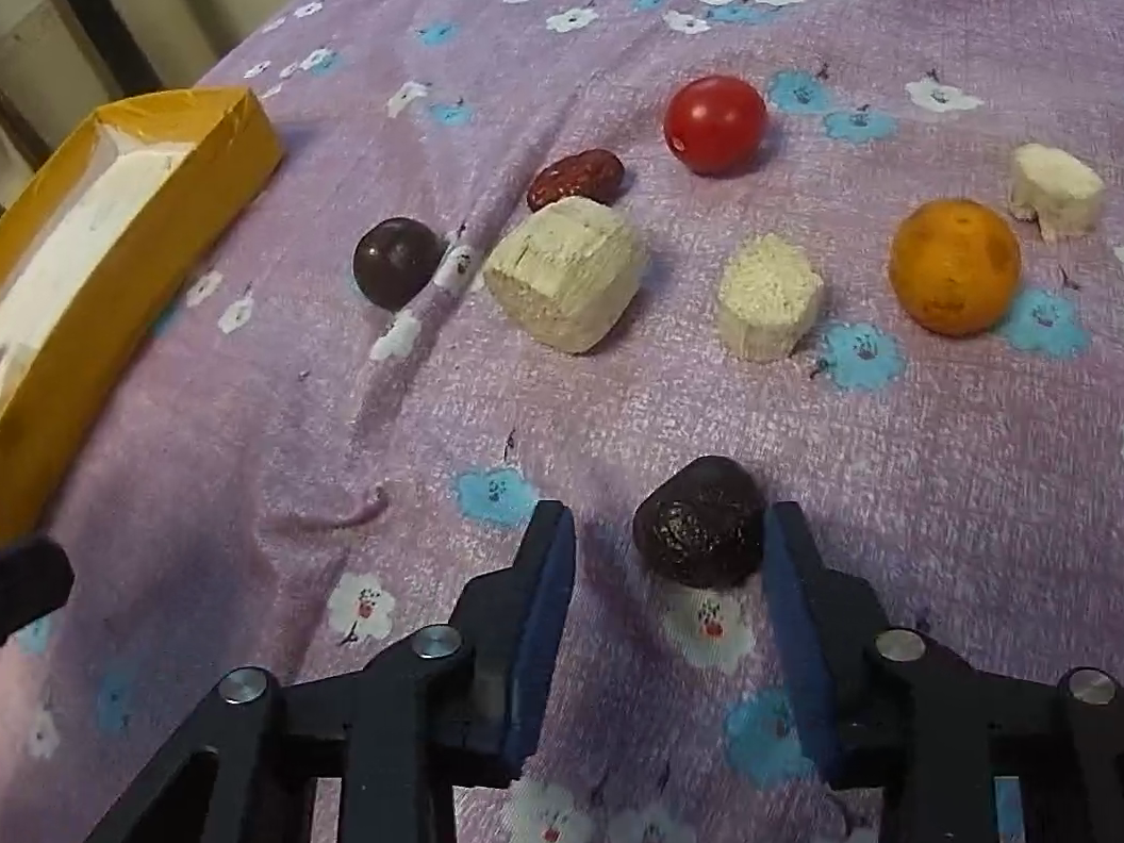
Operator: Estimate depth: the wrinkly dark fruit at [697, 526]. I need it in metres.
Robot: 0.116 m
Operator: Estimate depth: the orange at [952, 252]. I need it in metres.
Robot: 0.132 m
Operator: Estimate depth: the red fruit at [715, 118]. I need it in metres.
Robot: 0.178 m
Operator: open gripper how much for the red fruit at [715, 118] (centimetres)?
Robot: 3.0 cm
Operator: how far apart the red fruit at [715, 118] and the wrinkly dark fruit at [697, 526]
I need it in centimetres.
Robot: 11.6 cm
